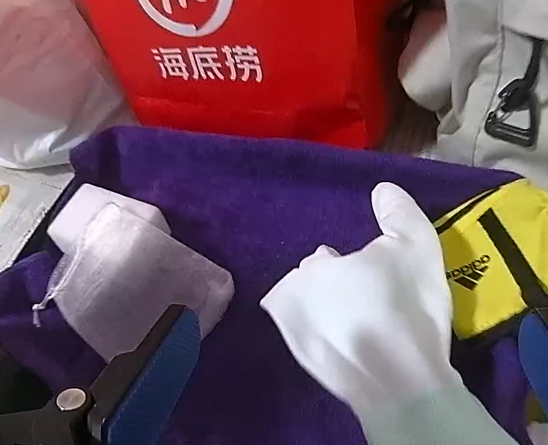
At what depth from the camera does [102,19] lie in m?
0.301

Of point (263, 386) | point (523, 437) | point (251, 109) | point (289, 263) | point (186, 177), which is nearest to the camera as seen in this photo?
point (523, 437)

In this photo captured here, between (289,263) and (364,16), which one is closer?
(364,16)

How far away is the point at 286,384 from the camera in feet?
0.735

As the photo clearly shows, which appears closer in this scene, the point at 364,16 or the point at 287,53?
the point at 364,16

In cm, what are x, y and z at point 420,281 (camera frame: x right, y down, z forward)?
(6.3, 2.6, 17.8)

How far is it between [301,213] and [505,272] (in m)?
0.145

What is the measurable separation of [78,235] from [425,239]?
0.727 ft

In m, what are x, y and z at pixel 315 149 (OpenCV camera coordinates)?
(0.028, -0.049, 0.287)

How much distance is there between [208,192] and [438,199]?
16.9 centimetres

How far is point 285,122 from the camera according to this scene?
11.80 inches

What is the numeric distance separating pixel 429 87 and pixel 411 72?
16 mm

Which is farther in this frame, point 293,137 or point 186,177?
point 186,177

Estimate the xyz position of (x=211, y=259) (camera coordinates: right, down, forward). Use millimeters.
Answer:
(-42, 25, 289)

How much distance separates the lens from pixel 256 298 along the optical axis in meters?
0.263

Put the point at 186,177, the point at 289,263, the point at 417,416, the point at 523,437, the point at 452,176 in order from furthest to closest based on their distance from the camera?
the point at 186,177 → the point at 289,263 → the point at 452,176 → the point at 523,437 → the point at 417,416

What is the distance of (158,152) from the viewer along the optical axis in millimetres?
345

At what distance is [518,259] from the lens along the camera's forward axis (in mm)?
188

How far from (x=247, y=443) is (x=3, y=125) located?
0.341m

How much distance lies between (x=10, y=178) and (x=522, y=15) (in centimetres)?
50.1

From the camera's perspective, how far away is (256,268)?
27.8cm

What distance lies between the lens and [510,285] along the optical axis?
186 millimetres

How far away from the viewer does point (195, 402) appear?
0.741 feet
